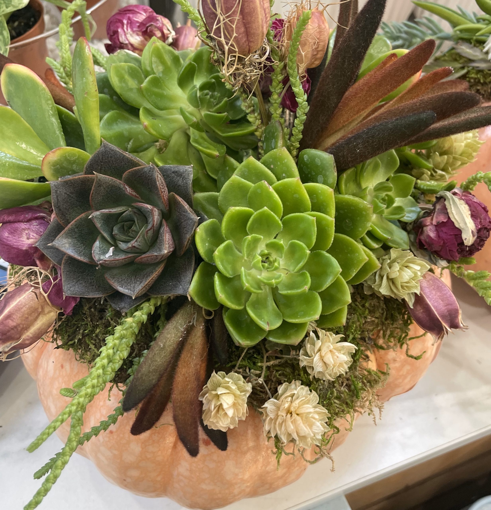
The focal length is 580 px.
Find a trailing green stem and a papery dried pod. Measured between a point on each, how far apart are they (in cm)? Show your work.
Trailing green stem: at (104, 366), depth ≈ 28.0 cm
Papery dried pod: at (308, 36), depth ≈ 32.6 cm
Gap in the image plane ≈ 20.4 cm
Depth gap = 32.6 - 28.0 = 4.6 cm
Straight-line distance = sqrt(gap in the image plane^2 + depth gap^2) = sqrt(20.4^2 + 4.6^2) = 20.9 cm
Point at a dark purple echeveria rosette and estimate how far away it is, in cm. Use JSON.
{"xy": [122, 229], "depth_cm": 31.6}
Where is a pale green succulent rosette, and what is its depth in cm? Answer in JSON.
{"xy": [276, 253], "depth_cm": 32.8}
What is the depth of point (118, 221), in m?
0.317
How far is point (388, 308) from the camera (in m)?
0.386
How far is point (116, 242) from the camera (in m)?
0.312
